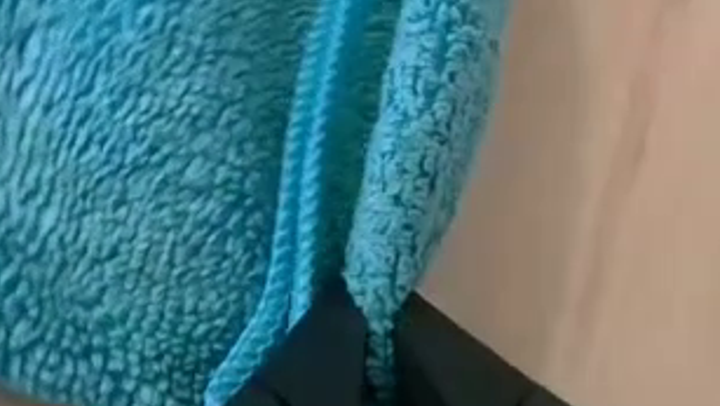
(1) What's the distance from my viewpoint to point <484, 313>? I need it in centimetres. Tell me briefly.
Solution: The depth is 11.7 cm.
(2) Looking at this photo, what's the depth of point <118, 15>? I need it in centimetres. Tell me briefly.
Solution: 11.8 cm or so.
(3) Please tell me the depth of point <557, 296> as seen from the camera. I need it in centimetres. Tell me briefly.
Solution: About 12.1 cm from the camera.
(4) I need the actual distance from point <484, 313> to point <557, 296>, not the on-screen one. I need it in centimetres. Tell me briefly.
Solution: Just about 1.3 cm.
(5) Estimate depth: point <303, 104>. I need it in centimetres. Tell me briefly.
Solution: Close to 11.8 cm.
